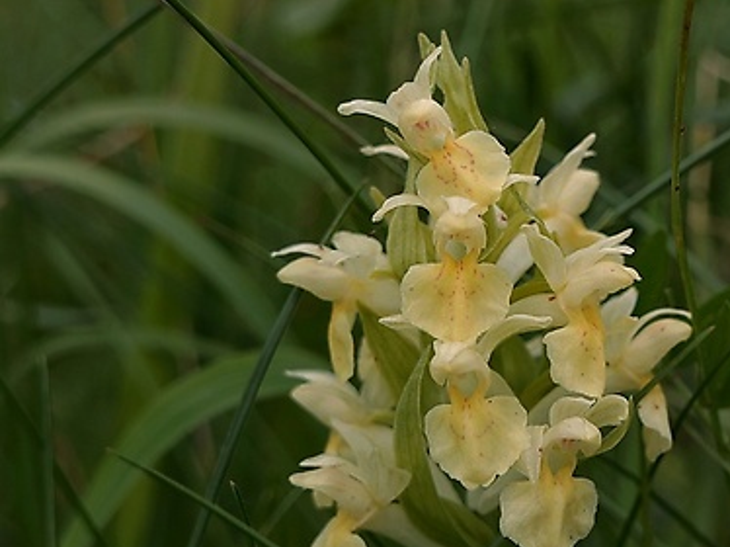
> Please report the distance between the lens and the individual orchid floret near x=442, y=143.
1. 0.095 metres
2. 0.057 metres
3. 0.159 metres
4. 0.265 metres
4
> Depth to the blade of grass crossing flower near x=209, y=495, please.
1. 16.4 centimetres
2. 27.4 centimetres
2
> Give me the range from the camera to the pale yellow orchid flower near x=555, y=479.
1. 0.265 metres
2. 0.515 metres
1
